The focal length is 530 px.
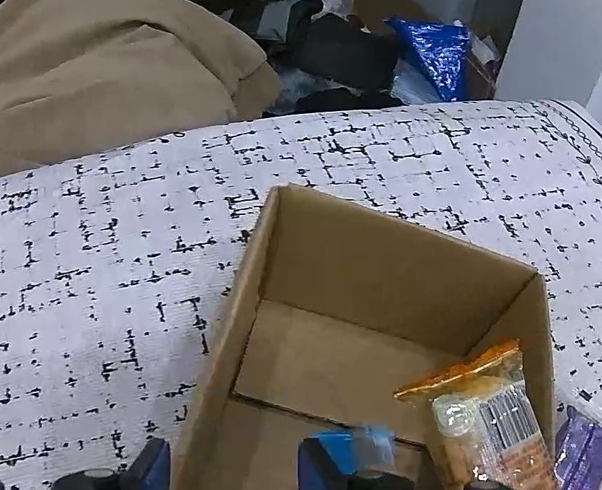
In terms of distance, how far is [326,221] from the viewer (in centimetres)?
28.5

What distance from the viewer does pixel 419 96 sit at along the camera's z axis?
121.8cm

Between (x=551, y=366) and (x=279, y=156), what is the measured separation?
28.6 cm

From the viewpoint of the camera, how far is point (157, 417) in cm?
28.2

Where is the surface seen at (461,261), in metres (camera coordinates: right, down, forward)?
(0.089, 0.007, 0.282)

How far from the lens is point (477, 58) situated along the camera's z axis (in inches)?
46.14

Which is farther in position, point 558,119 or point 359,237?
point 558,119

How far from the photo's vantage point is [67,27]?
2.280 feet

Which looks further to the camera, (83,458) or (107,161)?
(107,161)

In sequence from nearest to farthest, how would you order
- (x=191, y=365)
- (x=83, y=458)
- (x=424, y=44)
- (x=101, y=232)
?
(x=83, y=458) → (x=191, y=365) → (x=101, y=232) → (x=424, y=44)

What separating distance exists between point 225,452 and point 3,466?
0.435 ft

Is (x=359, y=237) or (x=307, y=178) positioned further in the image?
(x=307, y=178)

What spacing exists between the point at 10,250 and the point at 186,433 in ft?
0.82

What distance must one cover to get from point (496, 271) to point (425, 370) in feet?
0.28

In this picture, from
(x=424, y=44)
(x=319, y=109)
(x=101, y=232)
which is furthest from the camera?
(x=319, y=109)

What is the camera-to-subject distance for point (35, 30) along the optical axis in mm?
709

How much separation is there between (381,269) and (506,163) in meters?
0.25

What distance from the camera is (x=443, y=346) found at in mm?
332

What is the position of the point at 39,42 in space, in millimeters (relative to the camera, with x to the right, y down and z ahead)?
(-372, -316, 671)

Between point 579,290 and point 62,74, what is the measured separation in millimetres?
602

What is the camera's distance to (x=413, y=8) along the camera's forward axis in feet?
4.66

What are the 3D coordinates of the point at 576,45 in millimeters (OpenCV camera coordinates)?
(527, -391, 848)

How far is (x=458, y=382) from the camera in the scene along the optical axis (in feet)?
0.56
